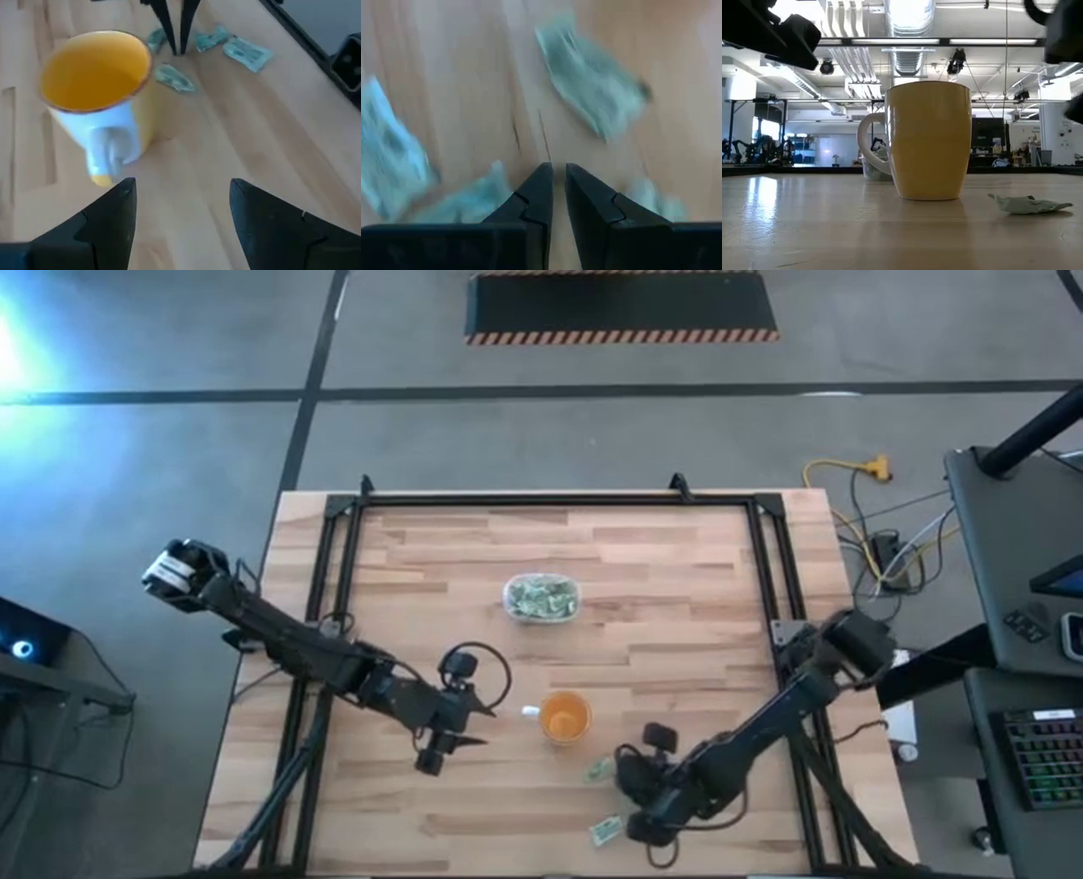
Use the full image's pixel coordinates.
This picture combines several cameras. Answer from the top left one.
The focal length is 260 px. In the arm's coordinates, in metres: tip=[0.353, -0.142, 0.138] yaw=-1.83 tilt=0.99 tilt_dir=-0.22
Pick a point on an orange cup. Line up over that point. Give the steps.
Orange cup: at (101, 85)
Where the gripper would land: (183, 261)
Error right in the picture: about -0.067 m
Error up in the picture: about 0.134 m
Picture right, in the arm's axes = (cos(yaw), sin(yaw)) = (cos(-1.83), sin(-1.83)) = (-0.256, -0.967)
Picture up, in the arm's axes = (-sin(yaw), cos(yaw)) = (0.967, -0.256)
Move = error right * picture right + error up * picture up = -0.067 * (-0.256, -0.967) + 0.134 * (0.967, -0.256) = (0.147, 0.030) m
Target = tip + move = (0.353, -0.142) + (0.147, 0.030) = (0.500, -0.112) m
Distance to move = sqrt(0.147^2 + 0.030^2) = 0.150 m
Lined up already (within 0.02 m)? 0.150 >= 0.02, so no
